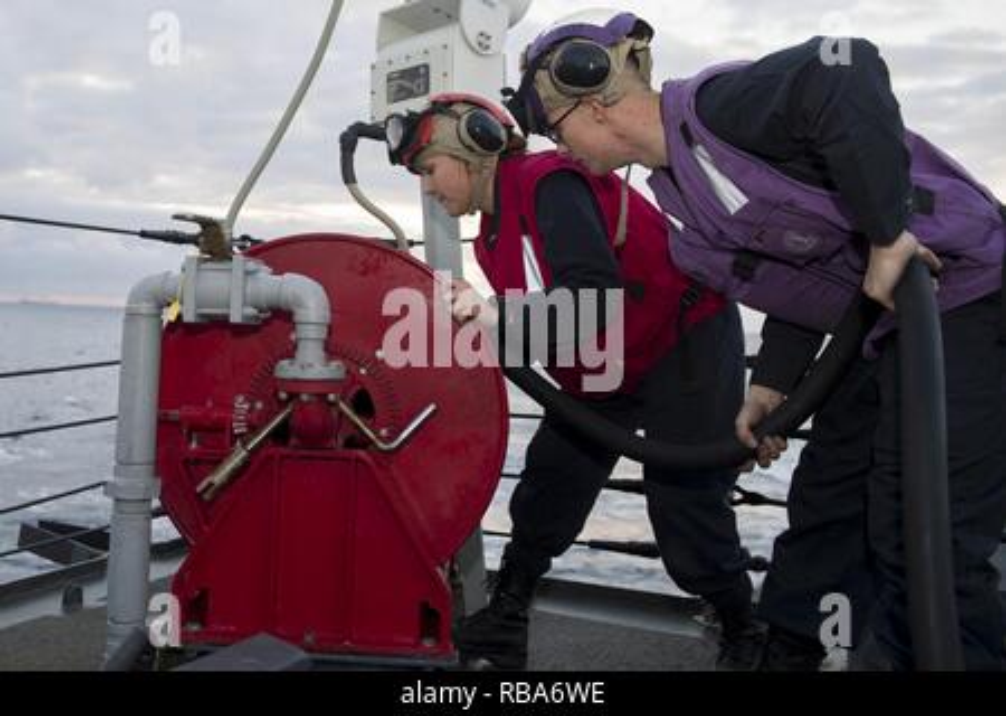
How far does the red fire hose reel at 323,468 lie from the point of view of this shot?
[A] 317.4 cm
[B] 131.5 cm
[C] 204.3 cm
A
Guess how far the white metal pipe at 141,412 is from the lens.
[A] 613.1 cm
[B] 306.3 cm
B
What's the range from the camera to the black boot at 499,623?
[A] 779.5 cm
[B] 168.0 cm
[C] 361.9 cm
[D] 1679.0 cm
C
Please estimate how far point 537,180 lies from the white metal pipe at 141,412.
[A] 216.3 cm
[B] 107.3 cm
B
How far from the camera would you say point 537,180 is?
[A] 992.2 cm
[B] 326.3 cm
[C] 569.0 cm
B
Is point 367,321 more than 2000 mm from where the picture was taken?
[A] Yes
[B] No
A
